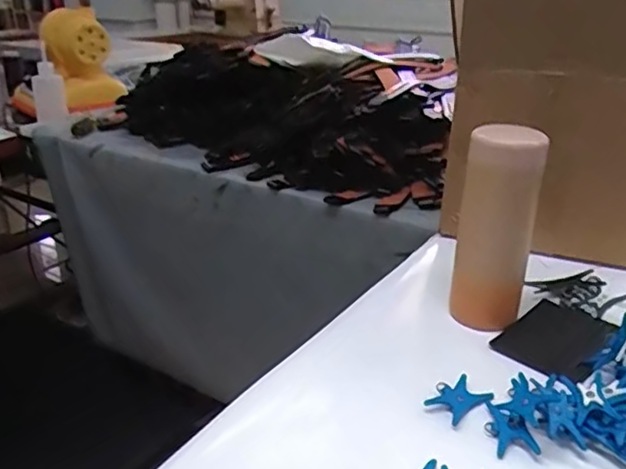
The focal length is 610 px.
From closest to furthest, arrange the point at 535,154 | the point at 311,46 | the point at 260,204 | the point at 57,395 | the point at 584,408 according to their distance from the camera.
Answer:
the point at 584,408 < the point at 535,154 < the point at 260,204 < the point at 311,46 < the point at 57,395

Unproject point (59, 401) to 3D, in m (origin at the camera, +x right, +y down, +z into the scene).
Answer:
(-0.632, 0.418, 1.508)

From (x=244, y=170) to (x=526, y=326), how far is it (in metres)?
0.570

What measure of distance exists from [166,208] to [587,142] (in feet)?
2.303

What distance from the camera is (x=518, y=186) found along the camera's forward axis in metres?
0.497

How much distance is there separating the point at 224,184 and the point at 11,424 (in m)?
0.976

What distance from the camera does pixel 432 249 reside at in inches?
28.58

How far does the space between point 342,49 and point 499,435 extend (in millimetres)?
841

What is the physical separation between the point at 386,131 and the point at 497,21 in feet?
1.038

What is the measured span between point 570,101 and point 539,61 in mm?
51

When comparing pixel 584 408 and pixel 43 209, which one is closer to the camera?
pixel 584 408

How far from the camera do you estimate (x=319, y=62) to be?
1.092 metres

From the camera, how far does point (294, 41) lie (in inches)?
41.79

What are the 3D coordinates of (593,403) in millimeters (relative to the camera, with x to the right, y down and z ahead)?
(194, 117, 420)

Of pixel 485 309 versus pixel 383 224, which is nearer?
pixel 485 309

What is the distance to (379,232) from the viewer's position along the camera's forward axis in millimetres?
822

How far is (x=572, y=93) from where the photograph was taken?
60.5 cm

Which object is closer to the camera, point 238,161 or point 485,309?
point 485,309

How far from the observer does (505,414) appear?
16.86 inches

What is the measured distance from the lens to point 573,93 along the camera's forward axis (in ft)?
1.983

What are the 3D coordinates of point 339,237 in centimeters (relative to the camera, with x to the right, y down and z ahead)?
(3.9, 0.4, 89.0)

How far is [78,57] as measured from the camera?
55.93 inches

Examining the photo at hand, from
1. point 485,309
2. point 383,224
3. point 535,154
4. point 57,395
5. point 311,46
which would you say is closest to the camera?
point 535,154
